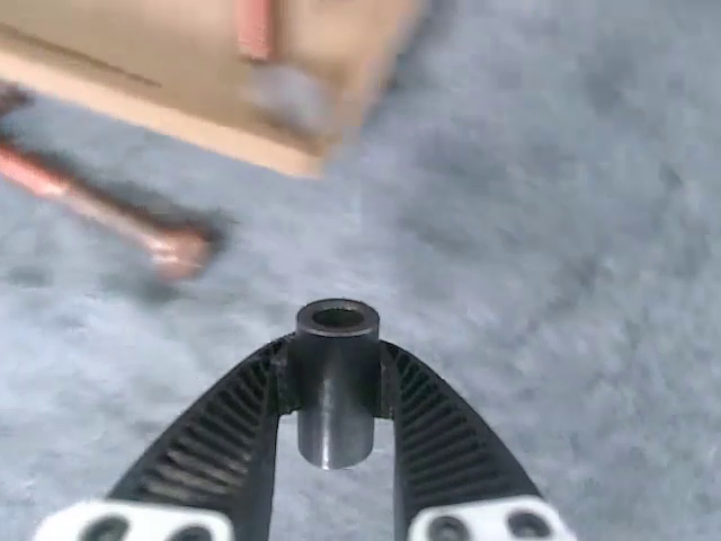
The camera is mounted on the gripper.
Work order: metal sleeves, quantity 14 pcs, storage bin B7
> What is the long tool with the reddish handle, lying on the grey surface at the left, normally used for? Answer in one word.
Tightening
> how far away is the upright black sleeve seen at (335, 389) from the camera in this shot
About 11.4 centimetres.
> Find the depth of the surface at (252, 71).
About 15.2 centimetres.
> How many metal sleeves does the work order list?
The work order lists 14 pcs of metal sleeves.
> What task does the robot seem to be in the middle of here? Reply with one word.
Grasping
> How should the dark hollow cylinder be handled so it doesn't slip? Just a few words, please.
Grip it firmly by its sides
